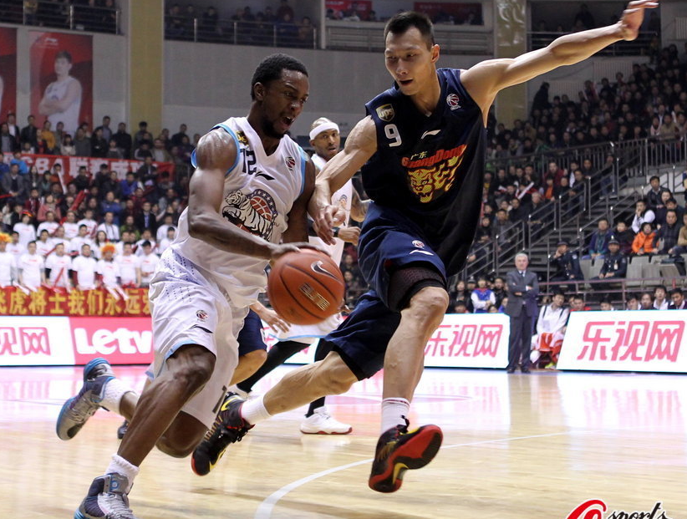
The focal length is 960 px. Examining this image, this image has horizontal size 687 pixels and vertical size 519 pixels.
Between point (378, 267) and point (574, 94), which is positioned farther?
point (574, 94)

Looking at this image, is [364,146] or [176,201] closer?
[364,146]

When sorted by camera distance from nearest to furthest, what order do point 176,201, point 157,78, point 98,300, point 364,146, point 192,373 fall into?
1. point 192,373
2. point 364,146
3. point 98,300
4. point 176,201
5. point 157,78

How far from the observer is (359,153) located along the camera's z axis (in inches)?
187

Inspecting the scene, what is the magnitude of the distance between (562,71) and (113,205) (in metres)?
15.6

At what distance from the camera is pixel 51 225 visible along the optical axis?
67.7 ft

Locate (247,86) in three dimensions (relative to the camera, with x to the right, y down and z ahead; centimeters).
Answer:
(-306, -553, 3066)

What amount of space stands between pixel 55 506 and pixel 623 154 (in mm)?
21806

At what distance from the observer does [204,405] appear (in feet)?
14.8

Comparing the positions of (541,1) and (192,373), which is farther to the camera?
(541,1)

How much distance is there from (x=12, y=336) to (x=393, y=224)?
579 inches

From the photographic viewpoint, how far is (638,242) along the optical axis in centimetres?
1914

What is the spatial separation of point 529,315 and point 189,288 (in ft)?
43.1

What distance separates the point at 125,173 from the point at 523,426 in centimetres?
1995

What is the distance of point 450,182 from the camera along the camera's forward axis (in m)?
4.79

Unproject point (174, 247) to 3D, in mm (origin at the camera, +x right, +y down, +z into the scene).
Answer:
(-824, -57, 4668)

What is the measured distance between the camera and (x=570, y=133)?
2754 cm

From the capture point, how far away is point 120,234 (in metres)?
22.6

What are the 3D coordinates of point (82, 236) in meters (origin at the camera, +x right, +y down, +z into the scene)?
(-5.58, -0.48, 20.49)

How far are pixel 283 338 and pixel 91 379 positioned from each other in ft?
8.62

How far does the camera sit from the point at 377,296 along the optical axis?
4864 mm

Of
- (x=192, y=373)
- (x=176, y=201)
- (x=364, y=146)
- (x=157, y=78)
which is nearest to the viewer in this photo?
(x=192, y=373)

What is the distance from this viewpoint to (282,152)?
4.74 m
